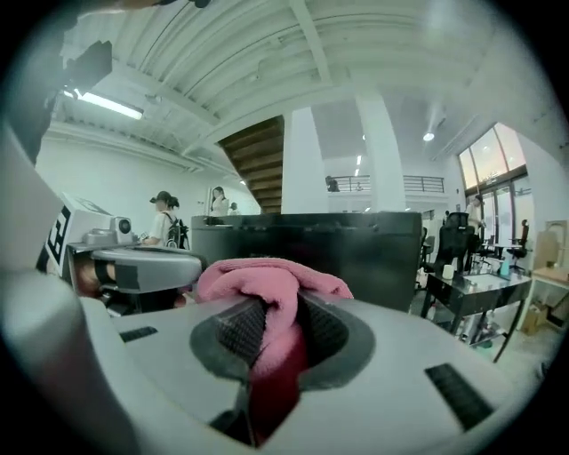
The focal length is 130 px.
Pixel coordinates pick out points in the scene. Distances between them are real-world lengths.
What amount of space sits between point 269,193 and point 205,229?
2.963m

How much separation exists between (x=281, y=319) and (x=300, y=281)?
0.032 meters

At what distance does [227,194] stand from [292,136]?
325.8 cm

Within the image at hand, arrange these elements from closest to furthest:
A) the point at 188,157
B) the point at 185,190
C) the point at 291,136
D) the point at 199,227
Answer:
the point at 199,227 < the point at 291,136 < the point at 188,157 < the point at 185,190

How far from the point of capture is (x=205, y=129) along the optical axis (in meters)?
1.855

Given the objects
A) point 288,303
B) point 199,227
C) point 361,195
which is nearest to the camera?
point 288,303

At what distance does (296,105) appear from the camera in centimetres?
133.7

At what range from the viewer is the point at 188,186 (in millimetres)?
2973

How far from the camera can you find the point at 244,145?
229.6 cm

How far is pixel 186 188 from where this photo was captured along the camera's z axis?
291.6 cm

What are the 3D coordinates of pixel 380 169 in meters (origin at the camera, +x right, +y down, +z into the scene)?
(0.747, -0.428, 0.857)

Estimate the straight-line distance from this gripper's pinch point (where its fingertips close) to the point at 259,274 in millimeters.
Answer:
25

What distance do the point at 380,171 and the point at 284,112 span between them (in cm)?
143.0

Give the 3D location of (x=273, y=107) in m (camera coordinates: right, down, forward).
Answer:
(-0.122, -1.493, 1.374)

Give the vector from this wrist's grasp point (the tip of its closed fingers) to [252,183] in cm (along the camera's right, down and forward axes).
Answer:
(-69.3, -101.4, 289.4)

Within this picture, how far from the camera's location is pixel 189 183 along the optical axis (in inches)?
117.82

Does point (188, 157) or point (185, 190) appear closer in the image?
point (188, 157)

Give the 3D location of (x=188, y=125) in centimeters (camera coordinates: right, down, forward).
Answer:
(-167.9, -177.1, 177.1)

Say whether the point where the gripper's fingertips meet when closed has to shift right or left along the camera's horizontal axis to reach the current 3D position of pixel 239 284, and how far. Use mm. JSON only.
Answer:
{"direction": "left", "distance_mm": 24}

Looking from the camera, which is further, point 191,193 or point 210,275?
point 191,193

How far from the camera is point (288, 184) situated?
1.473m

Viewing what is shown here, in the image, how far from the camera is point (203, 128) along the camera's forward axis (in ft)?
6.268

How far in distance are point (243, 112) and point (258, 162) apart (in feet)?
3.542

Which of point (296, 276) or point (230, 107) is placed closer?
point (296, 276)

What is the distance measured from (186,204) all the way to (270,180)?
2219 mm

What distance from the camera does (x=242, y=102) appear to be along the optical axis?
4.944 feet
